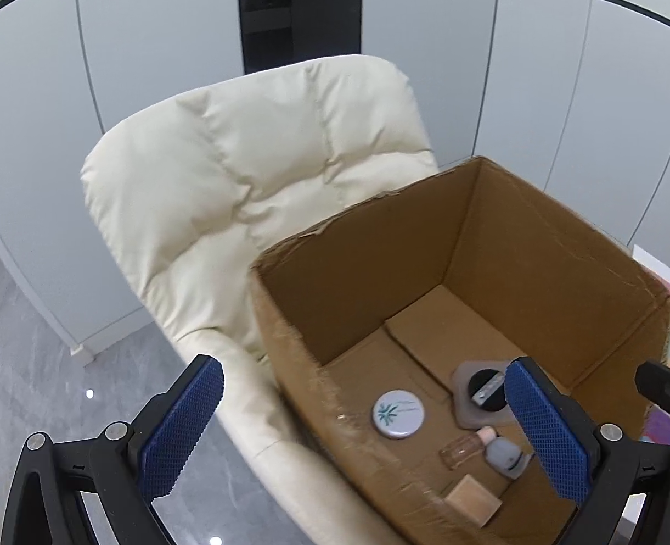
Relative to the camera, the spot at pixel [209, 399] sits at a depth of 4 in.
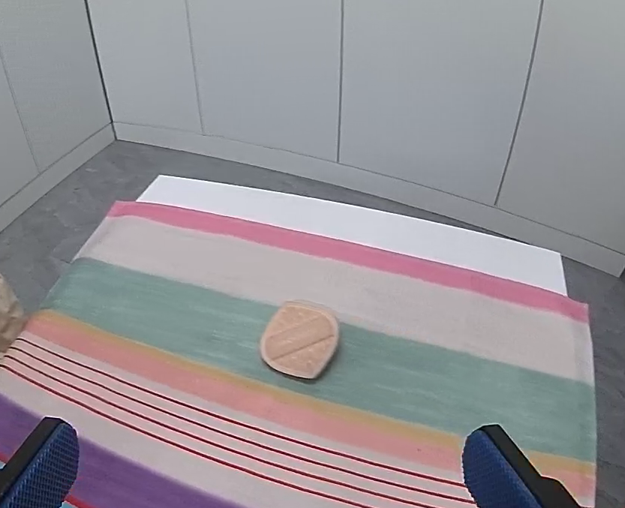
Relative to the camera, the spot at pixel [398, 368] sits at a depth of 16 in.
